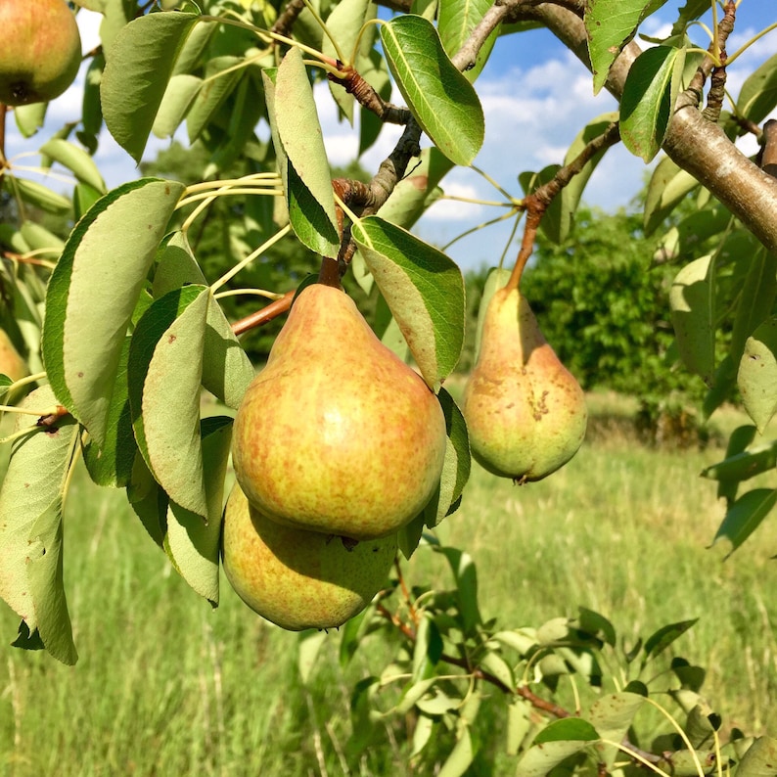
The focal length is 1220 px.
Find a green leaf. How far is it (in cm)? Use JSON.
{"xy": [101, 294], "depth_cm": 40.9}
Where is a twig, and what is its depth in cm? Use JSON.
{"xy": [552, 192], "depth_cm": 61.6}
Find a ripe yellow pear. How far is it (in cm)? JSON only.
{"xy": [338, 427], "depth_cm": 41.0}
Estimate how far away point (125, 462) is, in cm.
45.4
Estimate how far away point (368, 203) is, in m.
0.46
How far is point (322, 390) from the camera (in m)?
0.42
